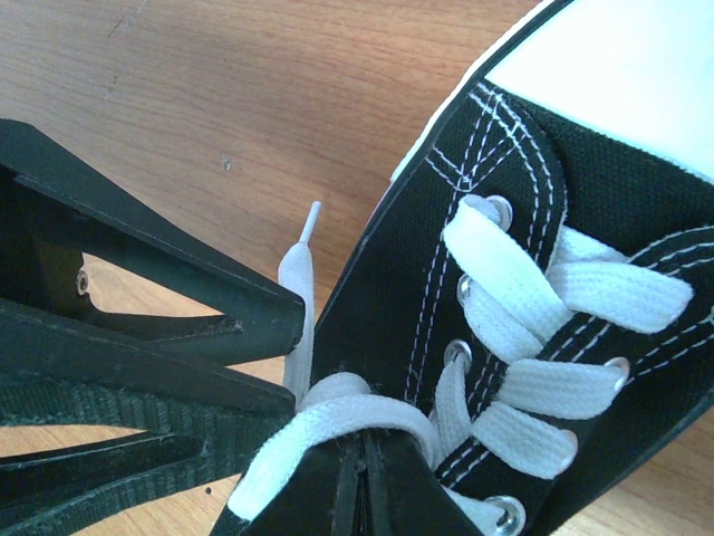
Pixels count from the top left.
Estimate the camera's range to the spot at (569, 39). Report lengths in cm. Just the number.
9.1
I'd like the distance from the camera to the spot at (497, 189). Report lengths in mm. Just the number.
94
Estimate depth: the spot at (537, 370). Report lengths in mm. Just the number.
76
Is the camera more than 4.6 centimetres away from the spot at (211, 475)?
yes
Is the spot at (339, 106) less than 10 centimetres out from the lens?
no
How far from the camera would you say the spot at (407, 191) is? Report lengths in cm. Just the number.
11.2
